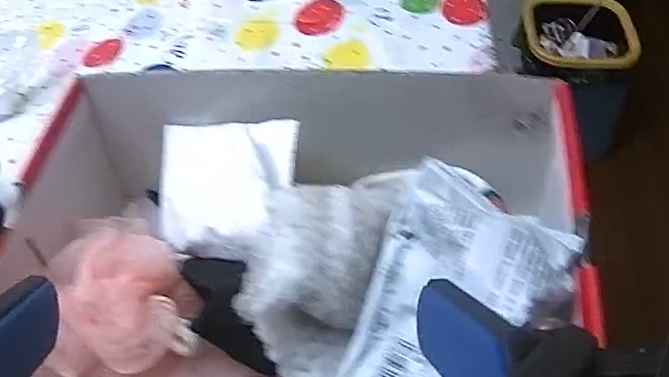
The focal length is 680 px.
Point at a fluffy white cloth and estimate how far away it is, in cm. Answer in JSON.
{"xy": [318, 246], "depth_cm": 27.9}
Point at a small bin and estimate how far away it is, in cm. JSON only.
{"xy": [602, 81], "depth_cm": 118.2}
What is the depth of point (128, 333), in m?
0.302
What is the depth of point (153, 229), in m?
0.436
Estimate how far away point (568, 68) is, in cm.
118.3
